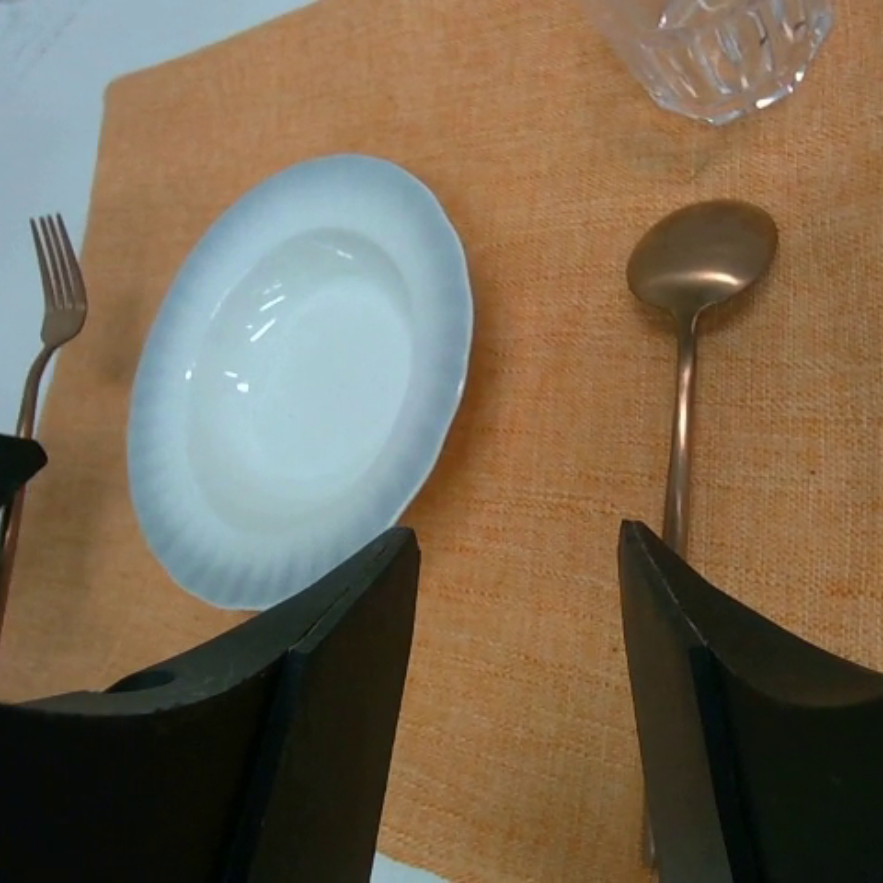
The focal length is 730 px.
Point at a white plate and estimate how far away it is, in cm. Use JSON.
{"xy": [300, 381], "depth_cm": 31.1}
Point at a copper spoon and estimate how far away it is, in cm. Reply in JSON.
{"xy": [709, 249], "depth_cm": 22.6}
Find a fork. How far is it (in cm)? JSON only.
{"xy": [63, 284], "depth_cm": 35.0}
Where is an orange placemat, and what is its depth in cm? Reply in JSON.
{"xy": [856, 473], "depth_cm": 20.2}
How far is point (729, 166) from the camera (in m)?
0.246
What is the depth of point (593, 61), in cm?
28.3
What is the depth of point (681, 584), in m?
0.106
